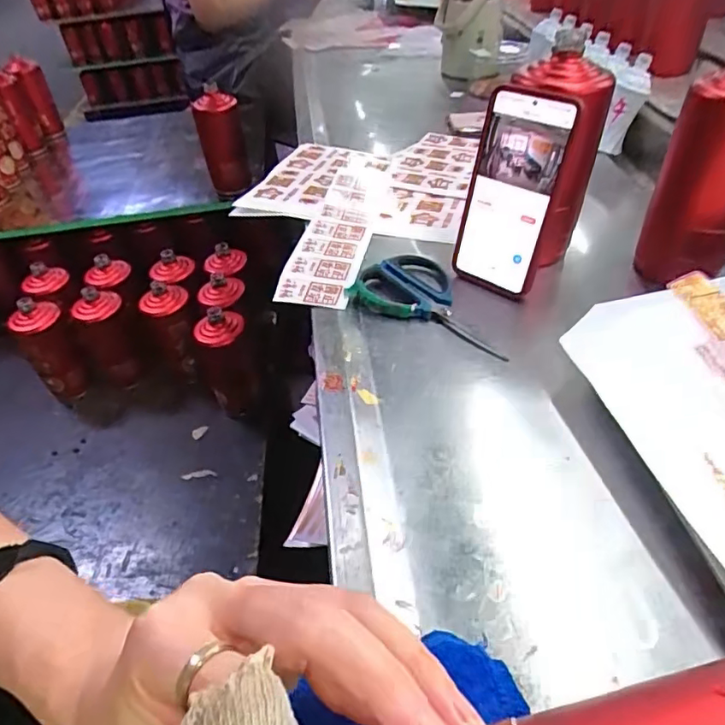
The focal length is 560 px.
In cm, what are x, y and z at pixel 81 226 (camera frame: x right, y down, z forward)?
(-56.9, -27.5, 112.6)

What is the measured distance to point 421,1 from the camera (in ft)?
4.492

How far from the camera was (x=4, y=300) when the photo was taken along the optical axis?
119.7 centimetres

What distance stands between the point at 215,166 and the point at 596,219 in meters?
0.735

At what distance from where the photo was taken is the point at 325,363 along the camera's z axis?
449 millimetres

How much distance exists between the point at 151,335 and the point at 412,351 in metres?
0.638

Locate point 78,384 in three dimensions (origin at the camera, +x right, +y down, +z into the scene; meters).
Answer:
(-0.496, 0.038, 0.970)

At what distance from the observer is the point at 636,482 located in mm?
359

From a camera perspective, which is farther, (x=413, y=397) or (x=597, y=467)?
(x=413, y=397)

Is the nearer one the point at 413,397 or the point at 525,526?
the point at 525,526

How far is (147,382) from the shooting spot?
97.3 centimetres

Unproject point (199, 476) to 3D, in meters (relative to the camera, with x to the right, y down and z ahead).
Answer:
(-0.252, 0.177, 0.860)

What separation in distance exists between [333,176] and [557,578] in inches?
22.20

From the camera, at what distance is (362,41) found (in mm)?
1400

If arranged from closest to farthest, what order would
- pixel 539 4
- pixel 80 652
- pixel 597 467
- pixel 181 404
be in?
pixel 80 652
pixel 597 467
pixel 181 404
pixel 539 4

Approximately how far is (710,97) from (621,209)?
0.984 feet

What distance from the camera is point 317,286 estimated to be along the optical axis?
1.736ft

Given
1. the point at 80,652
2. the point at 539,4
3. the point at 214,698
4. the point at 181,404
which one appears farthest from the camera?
the point at 539,4

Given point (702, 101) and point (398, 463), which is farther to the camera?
point (702, 101)

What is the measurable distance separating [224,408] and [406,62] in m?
0.832

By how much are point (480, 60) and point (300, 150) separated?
0.448m

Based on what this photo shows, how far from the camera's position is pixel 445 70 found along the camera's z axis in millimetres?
1092

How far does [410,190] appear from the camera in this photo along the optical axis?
0.698 meters
